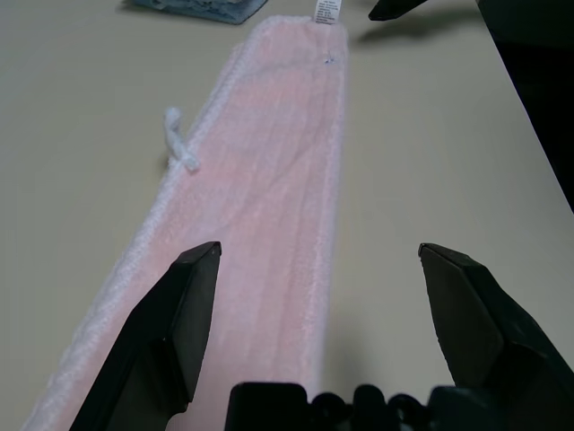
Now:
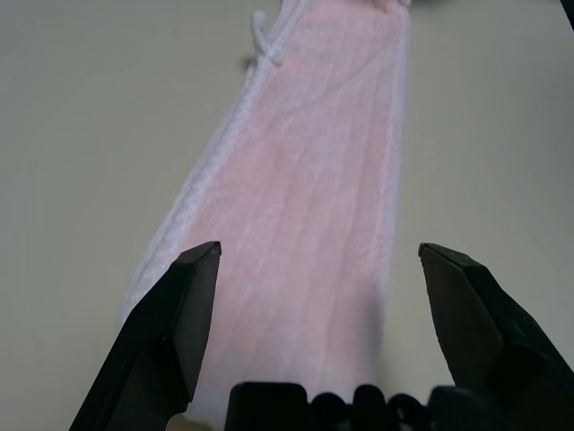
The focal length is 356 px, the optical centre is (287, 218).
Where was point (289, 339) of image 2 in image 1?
hidden
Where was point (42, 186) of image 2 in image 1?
out of view
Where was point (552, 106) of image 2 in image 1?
[491, 140]
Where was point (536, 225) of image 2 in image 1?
[481, 257]
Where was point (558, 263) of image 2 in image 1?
hidden
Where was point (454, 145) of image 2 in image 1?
[403, 183]
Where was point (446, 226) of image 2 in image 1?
[398, 263]
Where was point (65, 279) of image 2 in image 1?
[17, 345]
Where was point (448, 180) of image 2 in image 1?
[399, 217]
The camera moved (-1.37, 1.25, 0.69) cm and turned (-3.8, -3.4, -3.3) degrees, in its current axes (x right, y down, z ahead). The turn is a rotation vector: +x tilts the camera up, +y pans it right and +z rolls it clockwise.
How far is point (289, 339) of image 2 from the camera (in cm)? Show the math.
Same point in image 1: hidden, so can't triangulate
Depth by eye: about 16.3 cm
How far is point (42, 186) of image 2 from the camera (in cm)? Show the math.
Same point in image 1: out of view, so can't triangulate
Depth by eye: about 21.4 cm
